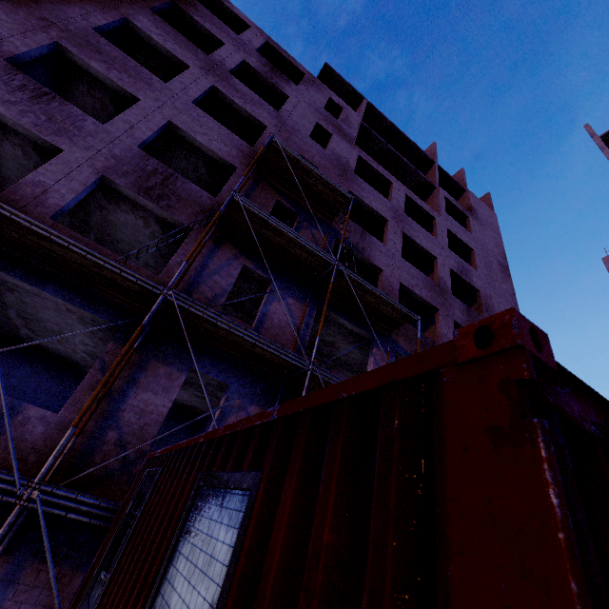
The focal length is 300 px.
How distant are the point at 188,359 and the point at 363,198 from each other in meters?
13.0

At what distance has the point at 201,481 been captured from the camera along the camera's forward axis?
2.04 m

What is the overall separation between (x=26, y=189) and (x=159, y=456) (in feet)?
26.5

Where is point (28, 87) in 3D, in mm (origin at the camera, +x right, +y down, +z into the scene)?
(-8206, -6454, 9039)

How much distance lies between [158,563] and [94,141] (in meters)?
11.5

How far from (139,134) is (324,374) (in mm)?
10185

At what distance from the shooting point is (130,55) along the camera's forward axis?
14227 mm

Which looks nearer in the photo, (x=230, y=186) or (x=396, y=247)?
(x=230, y=186)

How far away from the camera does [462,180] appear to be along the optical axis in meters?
28.7

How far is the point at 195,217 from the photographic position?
33.6ft

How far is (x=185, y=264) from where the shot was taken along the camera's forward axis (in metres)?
7.34

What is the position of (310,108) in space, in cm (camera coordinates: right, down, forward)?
(36, -1150, 1791)

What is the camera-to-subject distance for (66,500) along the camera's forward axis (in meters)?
4.69

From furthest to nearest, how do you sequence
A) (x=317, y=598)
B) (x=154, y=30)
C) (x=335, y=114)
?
1. (x=335, y=114)
2. (x=154, y=30)
3. (x=317, y=598)

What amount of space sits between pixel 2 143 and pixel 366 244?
13959 millimetres

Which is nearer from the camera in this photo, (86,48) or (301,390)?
(301,390)

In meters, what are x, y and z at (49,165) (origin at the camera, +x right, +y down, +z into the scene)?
(-7.03, -3.85, 8.41)

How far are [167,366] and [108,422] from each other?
1.70 m

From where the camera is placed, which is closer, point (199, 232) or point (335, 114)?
point (199, 232)

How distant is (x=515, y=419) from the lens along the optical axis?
600 mm

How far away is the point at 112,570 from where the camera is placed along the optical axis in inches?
116

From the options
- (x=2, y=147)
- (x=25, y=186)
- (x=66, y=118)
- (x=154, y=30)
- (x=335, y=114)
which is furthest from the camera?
(x=335, y=114)

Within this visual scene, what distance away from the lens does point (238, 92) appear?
1469 cm
